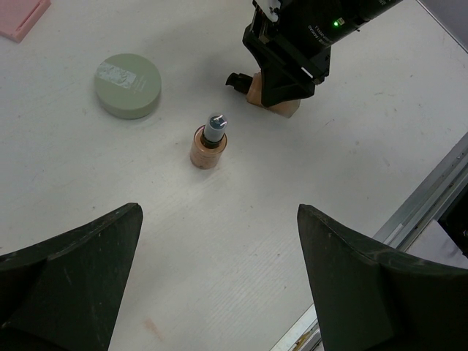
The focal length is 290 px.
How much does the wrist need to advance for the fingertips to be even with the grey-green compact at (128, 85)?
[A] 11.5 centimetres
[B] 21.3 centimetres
B
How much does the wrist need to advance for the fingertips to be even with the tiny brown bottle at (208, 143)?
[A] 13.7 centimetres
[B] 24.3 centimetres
A
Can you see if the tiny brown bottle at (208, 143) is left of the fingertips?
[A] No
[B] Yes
B
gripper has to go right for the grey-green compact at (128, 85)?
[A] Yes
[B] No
B
